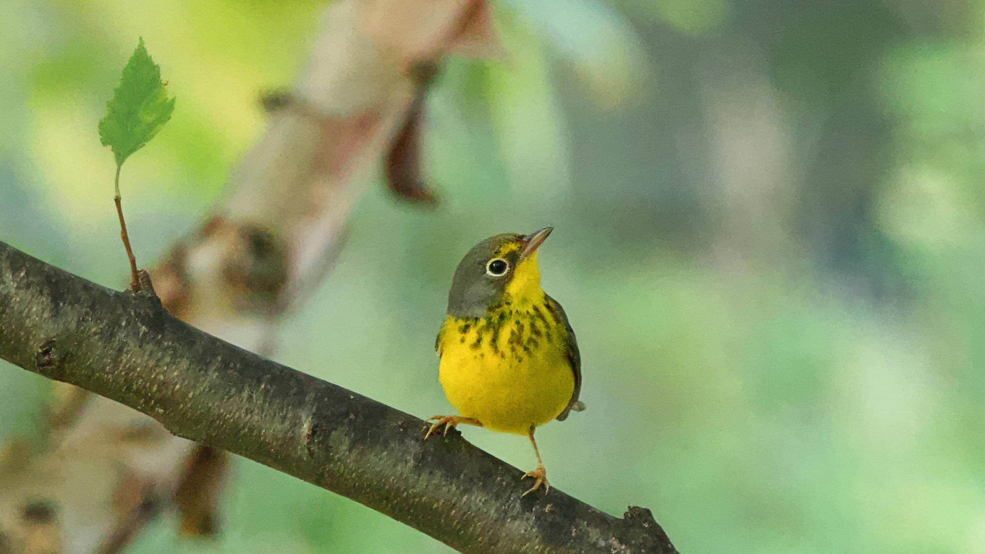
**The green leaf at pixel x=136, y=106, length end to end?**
It's about 4.0 centimeters long.

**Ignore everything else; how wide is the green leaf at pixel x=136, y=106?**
Probably around 2.0 centimeters.

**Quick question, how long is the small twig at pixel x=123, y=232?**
It comes to about 4.0 centimeters.

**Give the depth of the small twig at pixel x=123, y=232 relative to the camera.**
The depth is 33.4 centimeters.

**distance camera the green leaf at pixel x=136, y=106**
I'd estimate 33.5 centimeters.

